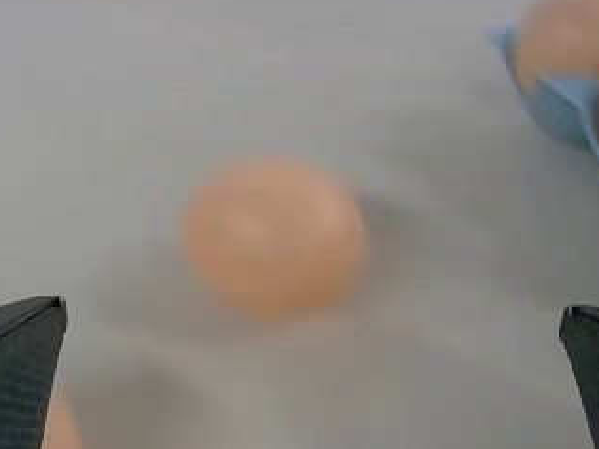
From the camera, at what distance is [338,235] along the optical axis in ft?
0.61

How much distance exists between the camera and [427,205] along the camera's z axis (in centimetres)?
22.5

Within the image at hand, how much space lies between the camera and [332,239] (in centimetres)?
18.4

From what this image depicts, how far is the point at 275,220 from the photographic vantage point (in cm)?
18.3

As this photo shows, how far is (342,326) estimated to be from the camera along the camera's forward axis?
0.601 feet

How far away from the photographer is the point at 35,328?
8.8cm

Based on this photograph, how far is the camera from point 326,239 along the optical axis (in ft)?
0.60
